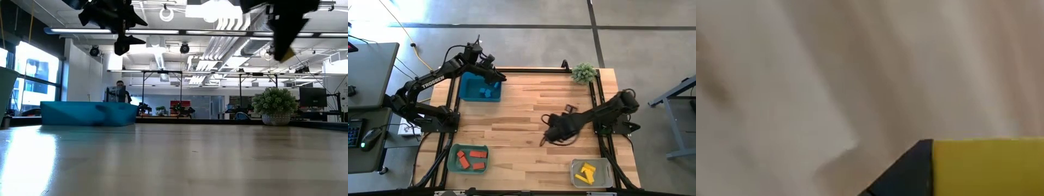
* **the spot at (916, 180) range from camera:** 8.0 centimeters
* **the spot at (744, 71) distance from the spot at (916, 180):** 17.1 centimeters
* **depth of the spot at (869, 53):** 24.6 centimeters
